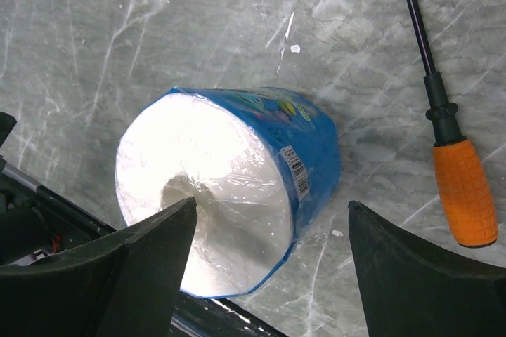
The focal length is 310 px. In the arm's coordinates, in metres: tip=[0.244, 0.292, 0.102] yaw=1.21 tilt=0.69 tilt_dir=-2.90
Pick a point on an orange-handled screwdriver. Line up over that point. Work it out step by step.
Orange-handled screwdriver: pixel (463, 187)
Spot straight below the gripper: (269, 205)
Gap right in the picture ≈ 0.088 m
Gap up in the picture ≈ -0.001 m
Picture right, in the arm's axes = (cos(yaw), sin(yaw)) = (cos(1.21), sin(1.21)) = (0.353, 0.936)
Picture up, in the arm's axes = (-sin(yaw), cos(yaw)) = (-0.936, 0.353)
Move = gap right * picture right + gap up * picture up = 0.088 * (0.353, 0.936) + (-0.001) * (-0.936, 0.353) = (0.032, 0.082) m
Target = tip + move = (0.244, 0.292) + (0.032, 0.082) = (0.276, 0.374) m
Distance to move = sqrt(0.032^2 + 0.082^2) = 0.088 m
Lined up to begin with (within 0.02 m)? 0.088 >= 0.02, so no
